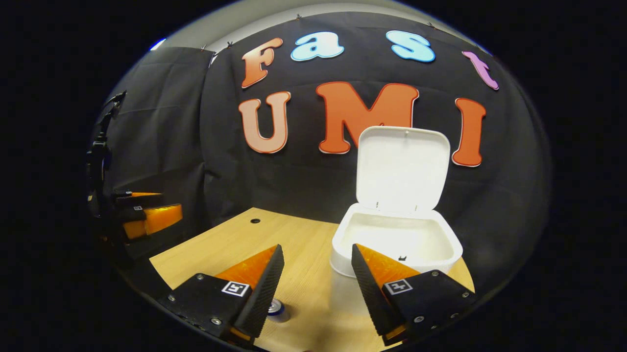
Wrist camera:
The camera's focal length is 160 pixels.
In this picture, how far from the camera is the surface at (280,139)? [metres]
0.595
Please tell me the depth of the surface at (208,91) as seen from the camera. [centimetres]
51.3
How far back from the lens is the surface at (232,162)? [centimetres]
70.8
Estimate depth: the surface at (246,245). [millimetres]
533
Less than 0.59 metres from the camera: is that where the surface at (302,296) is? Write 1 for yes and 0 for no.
1
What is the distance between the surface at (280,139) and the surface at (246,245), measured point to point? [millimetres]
501
